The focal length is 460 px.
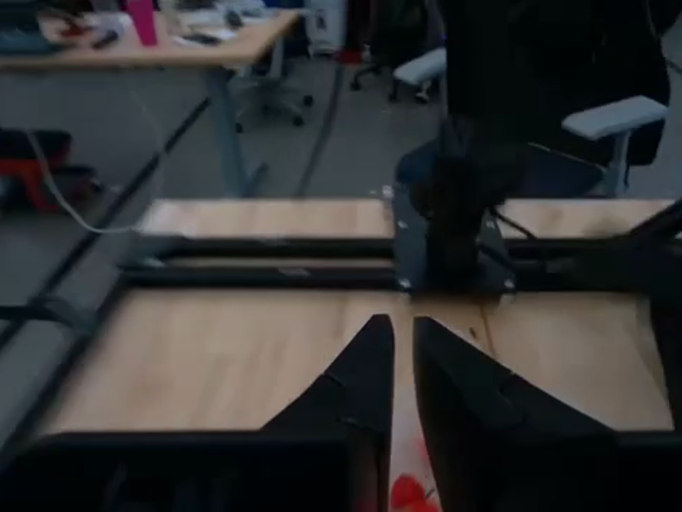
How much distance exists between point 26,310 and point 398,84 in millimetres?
2970

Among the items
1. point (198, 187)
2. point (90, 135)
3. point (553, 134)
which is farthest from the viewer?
point (90, 135)

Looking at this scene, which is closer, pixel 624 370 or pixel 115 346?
pixel 624 370

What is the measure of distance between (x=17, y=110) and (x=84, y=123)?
0.411m

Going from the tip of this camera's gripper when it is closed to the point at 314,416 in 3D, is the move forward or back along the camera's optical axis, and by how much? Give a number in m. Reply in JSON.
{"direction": "back", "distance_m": 0.048}

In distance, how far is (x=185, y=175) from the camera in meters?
2.667

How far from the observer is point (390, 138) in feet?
9.628

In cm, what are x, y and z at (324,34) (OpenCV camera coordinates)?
(-14.6, -199.8, 417.5)

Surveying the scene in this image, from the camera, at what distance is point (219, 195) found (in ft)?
8.109

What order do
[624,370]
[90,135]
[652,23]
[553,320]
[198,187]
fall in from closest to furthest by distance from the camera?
[624,370]
[553,320]
[652,23]
[198,187]
[90,135]

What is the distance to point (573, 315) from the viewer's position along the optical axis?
1.539 feet

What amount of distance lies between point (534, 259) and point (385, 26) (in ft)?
10.528

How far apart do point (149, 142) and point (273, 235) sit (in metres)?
2.785

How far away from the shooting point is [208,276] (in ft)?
1.740

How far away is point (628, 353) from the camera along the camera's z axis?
0.426 metres

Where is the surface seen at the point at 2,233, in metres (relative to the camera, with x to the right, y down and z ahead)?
(-1.643, -0.106, 2.280)

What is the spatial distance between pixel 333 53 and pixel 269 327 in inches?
168.68

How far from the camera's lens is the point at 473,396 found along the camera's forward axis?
66 mm

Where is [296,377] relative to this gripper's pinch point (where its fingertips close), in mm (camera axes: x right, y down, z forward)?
(-56, 92, 318)

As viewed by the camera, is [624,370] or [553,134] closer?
[624,370]

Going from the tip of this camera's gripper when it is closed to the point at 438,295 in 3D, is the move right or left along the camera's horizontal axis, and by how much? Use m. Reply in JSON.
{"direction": "right", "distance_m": 0.088}

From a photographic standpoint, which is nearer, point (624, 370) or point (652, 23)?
point (624, 370)

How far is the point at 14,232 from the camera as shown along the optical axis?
90.04 inches

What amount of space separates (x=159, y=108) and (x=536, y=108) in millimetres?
2945

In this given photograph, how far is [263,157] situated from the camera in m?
2.793

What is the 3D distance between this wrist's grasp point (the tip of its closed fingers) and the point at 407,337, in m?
0.357

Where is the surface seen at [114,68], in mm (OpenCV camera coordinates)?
(-815, -673, 1686)
